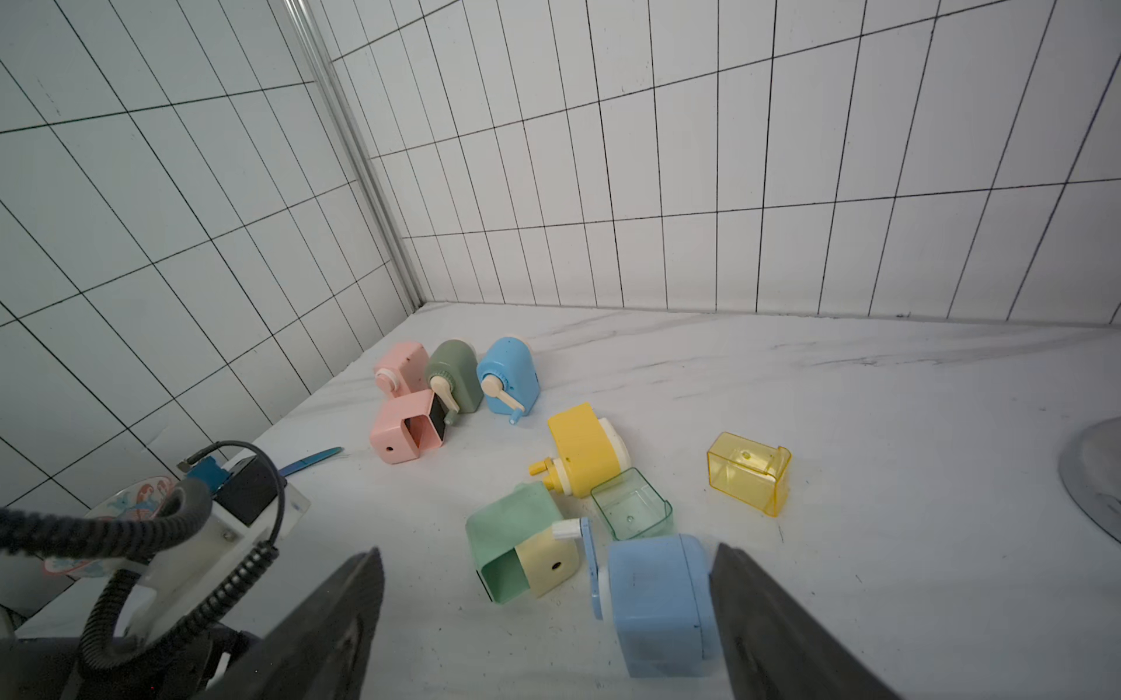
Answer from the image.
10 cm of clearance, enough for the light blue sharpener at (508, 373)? yes
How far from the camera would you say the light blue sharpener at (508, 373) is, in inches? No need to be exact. About 19 in from the camera.
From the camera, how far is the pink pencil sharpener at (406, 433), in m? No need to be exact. The camera is 0.48 m from the pink pencil sharpener at (406, 433).
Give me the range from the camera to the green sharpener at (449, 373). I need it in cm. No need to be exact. The camera is 51 cm from the green sharpener at (449, 373).
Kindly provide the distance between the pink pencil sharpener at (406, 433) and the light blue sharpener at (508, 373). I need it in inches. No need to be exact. Somewhere around 6 in.
